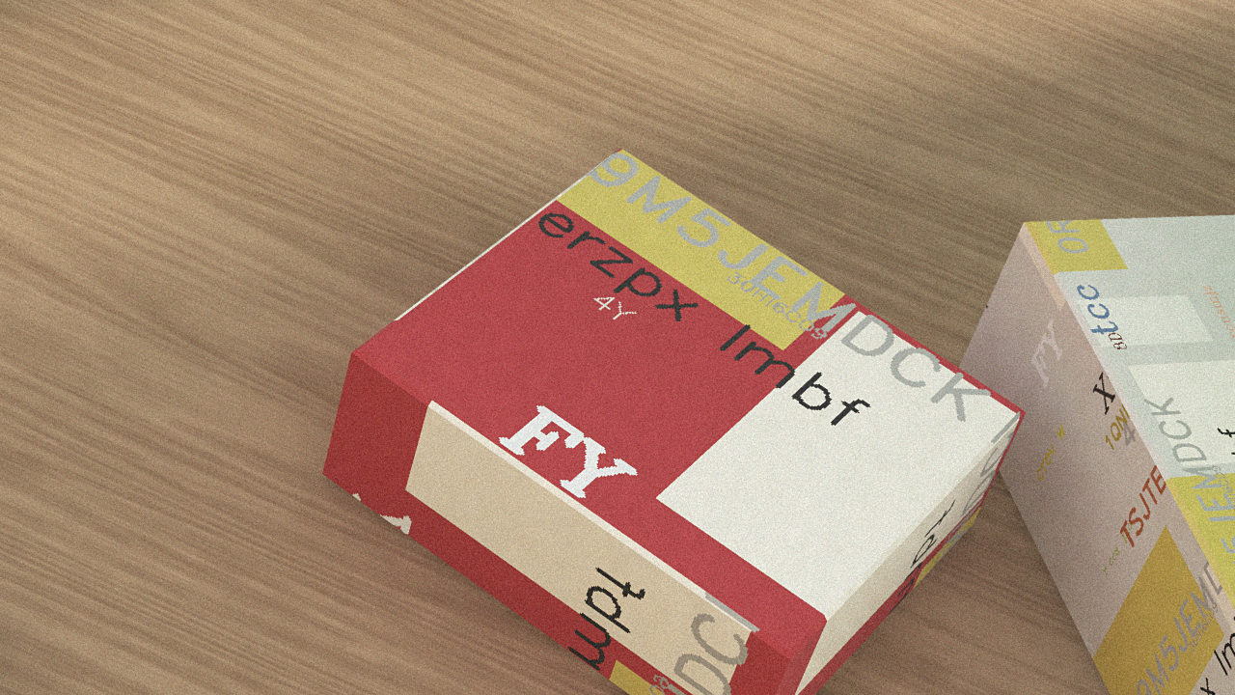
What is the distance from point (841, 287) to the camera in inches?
20.94

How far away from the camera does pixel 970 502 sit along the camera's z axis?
0.479 meters

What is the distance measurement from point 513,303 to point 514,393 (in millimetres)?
20

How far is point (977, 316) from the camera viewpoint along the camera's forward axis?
0.535 m

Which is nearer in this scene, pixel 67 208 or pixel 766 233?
pixel 67 208

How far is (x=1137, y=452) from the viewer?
46.3 cm

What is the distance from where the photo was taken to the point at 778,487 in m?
0.448

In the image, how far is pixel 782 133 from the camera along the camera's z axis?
56.0 centimetres

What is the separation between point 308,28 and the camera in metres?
0.549

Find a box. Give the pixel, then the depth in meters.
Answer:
(668, 442), 0.450 meters

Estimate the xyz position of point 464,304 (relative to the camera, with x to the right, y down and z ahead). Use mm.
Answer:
(-24, -7, 461)

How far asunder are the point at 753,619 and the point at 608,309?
65 millimetres

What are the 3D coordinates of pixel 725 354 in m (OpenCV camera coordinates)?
(0.017, 0.001, 0.467)

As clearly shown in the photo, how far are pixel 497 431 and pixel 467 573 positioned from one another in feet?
0.094

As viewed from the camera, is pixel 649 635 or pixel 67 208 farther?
pixel 67 208

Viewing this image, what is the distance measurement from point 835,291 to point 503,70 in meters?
0.100

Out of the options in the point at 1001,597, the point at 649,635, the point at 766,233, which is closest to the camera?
the point at 649,635

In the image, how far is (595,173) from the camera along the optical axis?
492 mm
